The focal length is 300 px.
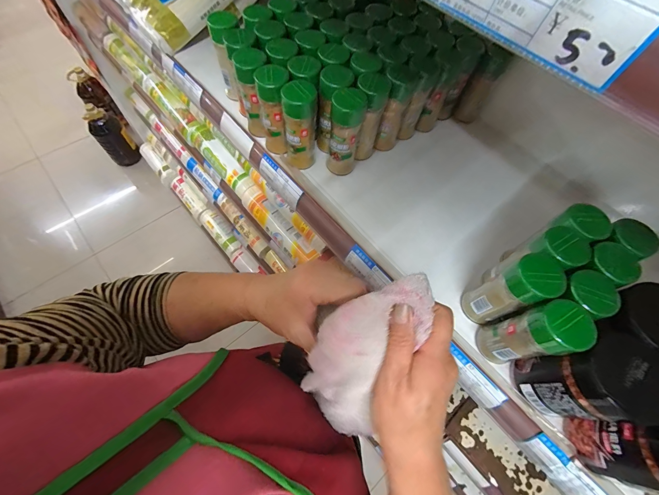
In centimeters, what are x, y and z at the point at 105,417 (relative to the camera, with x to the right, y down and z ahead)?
(-13.5, 10.2, 17.8)

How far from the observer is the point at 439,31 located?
16.57 inches

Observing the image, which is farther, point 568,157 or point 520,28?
point 568,157

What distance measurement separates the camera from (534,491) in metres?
0.513

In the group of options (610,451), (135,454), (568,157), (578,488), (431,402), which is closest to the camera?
(135,454)

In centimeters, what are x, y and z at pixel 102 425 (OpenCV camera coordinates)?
(-13.4, 10.5, 17.5)

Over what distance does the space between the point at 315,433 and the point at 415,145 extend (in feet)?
1.335

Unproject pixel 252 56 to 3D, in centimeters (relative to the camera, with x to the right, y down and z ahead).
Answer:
(-9.3, -23.0, 35.6)

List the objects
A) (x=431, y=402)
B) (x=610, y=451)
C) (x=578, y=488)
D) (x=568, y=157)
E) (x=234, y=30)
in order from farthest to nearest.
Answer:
1. (x=568, y=157)
2. (x=234, y=30)
3. (x=578, y=488)
4. (x=610, y=451)
5. (x=431, y=402)

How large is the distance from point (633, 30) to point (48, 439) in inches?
11.74

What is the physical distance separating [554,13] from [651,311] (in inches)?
11.04

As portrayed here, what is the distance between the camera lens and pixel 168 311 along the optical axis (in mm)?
308

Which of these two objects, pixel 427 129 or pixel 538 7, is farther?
pixel 427 129

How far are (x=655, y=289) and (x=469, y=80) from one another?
0.350m

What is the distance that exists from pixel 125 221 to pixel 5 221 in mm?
534

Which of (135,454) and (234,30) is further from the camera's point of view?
(234,30)

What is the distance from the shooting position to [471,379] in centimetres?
31.7

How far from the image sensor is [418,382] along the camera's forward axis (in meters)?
0.217

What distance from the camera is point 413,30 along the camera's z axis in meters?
0.420

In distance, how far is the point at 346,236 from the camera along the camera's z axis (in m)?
0.379

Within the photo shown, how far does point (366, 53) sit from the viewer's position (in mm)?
381

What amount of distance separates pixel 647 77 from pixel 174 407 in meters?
0.293

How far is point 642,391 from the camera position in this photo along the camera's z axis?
219mm
